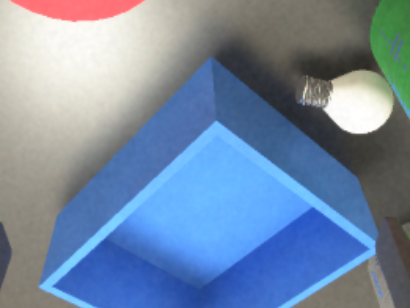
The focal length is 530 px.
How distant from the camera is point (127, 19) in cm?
22.1

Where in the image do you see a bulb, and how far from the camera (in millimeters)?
(349, 99), 221 millimeters

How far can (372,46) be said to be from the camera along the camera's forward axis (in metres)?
0.22

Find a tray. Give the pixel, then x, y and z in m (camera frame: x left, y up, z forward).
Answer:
(209, 222), at (-0.002, -0.037, 0.286)

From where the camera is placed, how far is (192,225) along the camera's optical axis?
0.943 ft

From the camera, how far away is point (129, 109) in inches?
9.69

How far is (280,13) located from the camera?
0.726 ft

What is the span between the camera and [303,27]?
0.23 m
